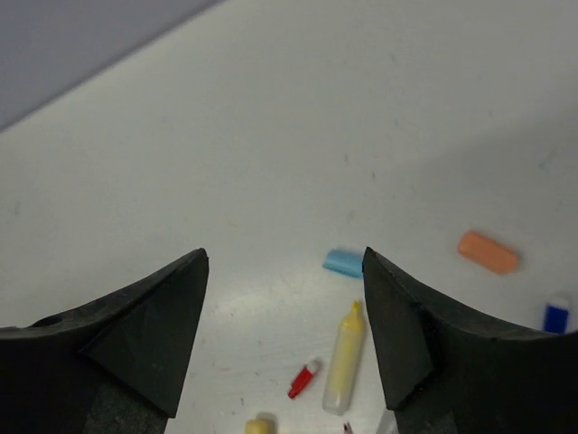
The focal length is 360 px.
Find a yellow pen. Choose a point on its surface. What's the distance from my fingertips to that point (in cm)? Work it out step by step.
Where the fingertips would meet: at (283, 259), depth: about 14.9 cm
Yellow pen: at (352, 327), depth: about 33.1 cm
Forward = object depth - fingertip depth = 33.1 - 14.9 = 18.2 cm
Right of the fingertips: about 5.8 cm
Down from the fingertips: about 8.6 cm
Total distance = sqrt(forward^2 + right^2 + down^2) = sqrt(18.2^2 + 5.8^2 + 8.6^2) = 20.9 cm
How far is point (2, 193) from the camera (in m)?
0.619
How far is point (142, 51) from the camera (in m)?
0.543
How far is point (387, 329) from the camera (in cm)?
10.7
